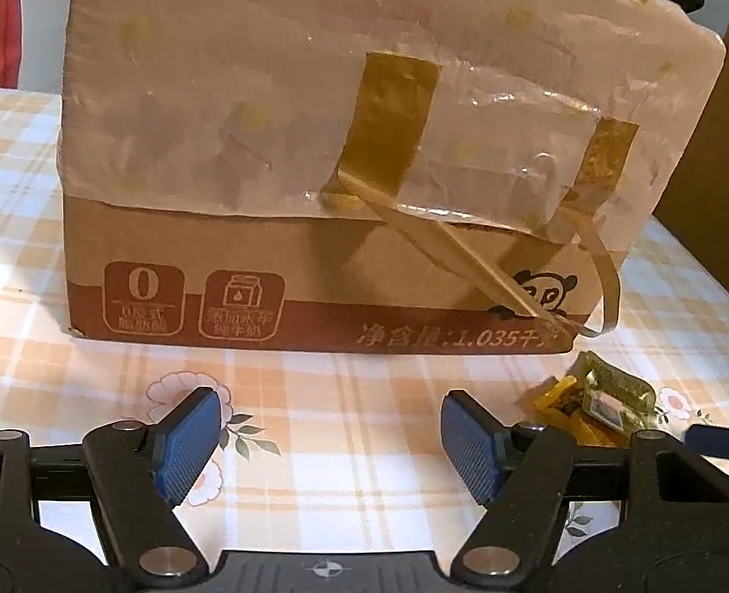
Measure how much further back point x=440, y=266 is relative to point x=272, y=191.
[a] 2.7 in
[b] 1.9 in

[b]

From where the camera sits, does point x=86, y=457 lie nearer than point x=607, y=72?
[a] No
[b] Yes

[b]

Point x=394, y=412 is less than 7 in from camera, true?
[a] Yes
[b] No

[b]

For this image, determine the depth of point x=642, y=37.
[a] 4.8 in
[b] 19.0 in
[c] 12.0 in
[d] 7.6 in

[d]

